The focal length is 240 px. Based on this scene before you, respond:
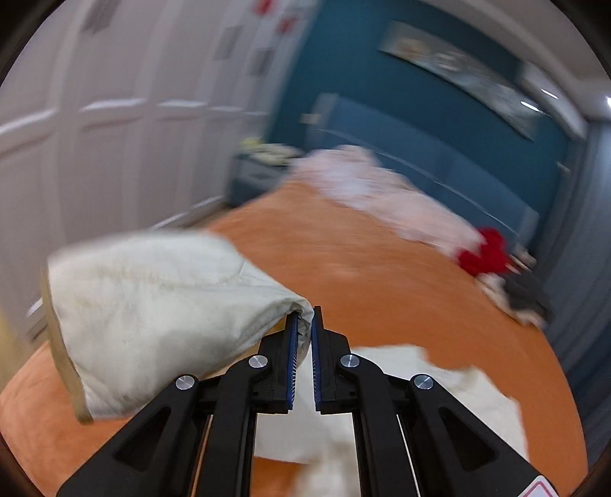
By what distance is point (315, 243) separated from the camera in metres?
0.760

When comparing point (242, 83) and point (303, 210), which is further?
point (242, 83)

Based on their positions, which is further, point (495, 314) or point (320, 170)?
point (320, 170)

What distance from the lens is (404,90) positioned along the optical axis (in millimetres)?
1344

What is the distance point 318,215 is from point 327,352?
91.9cm

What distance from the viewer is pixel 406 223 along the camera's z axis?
117.3 cm

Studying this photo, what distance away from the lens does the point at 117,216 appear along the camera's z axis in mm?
817

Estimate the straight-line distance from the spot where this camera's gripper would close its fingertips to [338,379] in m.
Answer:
0.059

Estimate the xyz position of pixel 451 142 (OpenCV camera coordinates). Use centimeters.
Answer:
(109.3, -84.5, 137.6)

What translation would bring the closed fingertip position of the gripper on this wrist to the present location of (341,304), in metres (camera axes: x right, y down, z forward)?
(0.084, 0.079, 0.416)

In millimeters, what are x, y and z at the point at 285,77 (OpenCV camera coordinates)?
(-170, -1493, 1562)

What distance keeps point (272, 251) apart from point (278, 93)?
168.1 cm

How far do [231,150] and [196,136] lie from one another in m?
0.433

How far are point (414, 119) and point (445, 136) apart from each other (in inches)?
10.26

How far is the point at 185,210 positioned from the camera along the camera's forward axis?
1323mm

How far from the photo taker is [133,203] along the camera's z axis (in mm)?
889

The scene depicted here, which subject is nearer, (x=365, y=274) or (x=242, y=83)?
(x=365, y=274)

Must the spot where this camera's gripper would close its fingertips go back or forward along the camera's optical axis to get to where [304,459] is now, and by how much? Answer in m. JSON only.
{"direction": "forward", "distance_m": 0.084}

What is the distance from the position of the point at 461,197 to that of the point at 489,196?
279 mm

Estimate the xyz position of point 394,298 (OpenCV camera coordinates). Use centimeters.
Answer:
(25.5, 12.1, 64.3)

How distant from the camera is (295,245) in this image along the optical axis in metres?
0.705

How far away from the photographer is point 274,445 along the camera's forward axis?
0.218 m

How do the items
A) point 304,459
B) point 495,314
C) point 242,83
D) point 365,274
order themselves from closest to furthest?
point 304,459, point 365,274, point 495,314, point 242,83

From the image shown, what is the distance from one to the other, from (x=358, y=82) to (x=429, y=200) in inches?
41.47

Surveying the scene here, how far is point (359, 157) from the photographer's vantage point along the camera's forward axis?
4.487 feet

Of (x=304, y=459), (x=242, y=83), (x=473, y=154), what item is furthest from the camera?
(x=473, y=154)

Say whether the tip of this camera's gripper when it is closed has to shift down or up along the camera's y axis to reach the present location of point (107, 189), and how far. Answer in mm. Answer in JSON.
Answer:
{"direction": "up", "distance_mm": 314}
